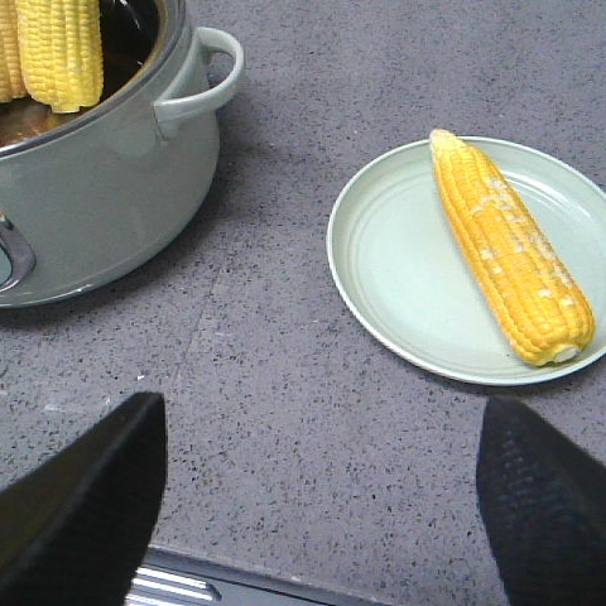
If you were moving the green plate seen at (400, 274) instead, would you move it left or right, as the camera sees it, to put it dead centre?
Left.
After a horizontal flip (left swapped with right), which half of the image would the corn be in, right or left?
Left.
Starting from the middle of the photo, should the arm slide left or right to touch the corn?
Right.
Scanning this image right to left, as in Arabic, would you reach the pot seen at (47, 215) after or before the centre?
After.
